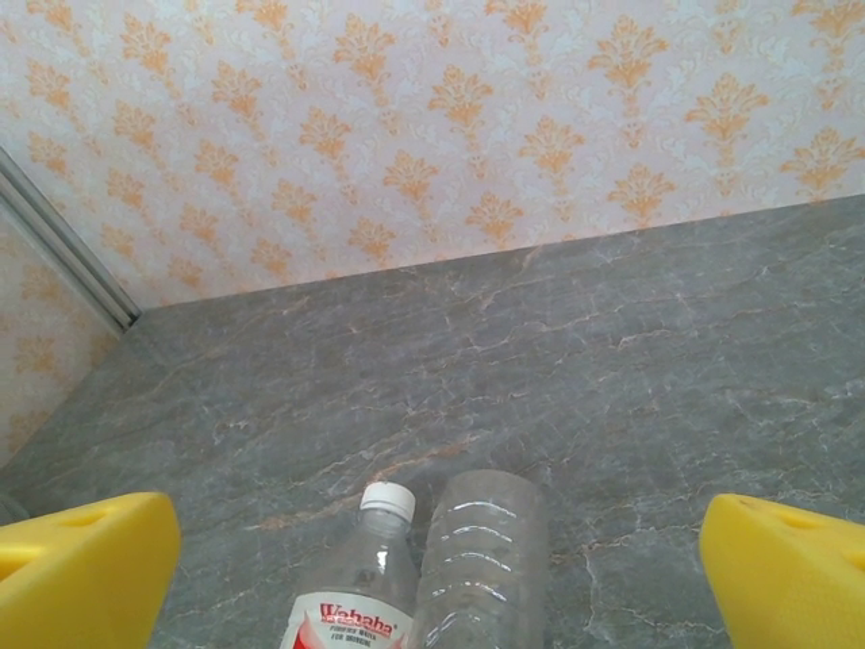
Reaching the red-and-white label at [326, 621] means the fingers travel 5 cm to the left, 16 cm down and 9 cm forward.
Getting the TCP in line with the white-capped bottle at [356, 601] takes 4 cm to the left and 16 cm down.
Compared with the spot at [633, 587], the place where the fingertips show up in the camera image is higher.
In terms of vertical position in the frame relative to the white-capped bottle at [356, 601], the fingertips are further up.
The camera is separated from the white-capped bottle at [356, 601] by 25 cm.
